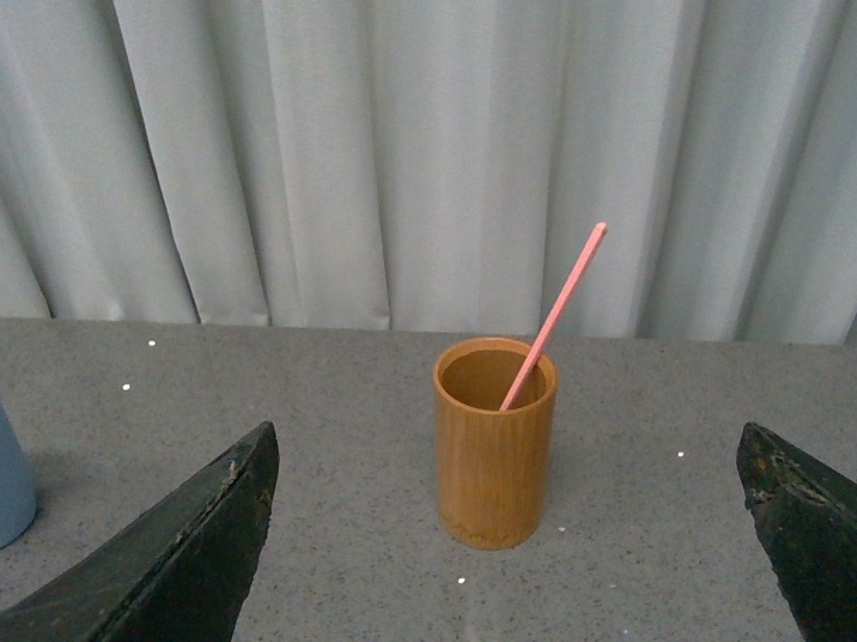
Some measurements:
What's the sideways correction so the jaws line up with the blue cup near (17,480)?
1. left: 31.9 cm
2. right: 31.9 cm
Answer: 1. left: 31.9 cm
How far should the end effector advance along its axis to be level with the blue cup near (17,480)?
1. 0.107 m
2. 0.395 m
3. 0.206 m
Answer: 3. 0.206 m
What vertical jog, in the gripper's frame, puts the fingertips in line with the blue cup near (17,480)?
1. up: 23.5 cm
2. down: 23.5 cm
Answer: 2. down: 23.5 cm
